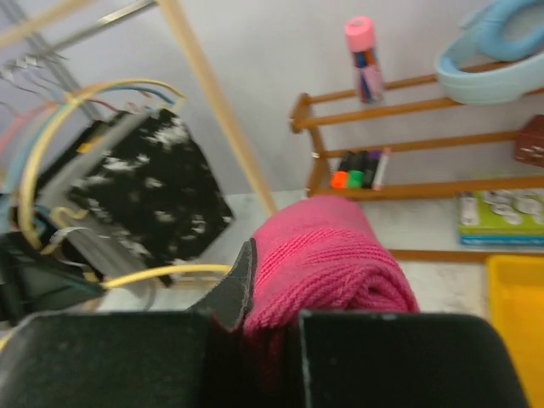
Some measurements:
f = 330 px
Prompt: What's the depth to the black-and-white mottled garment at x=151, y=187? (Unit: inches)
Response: ~23.1 inches

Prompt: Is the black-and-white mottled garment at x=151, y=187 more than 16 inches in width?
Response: no

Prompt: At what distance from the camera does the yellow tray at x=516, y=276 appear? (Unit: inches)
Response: ~20.9 inches

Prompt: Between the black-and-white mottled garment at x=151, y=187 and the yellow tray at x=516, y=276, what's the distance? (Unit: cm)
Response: ~62.8 centimeters

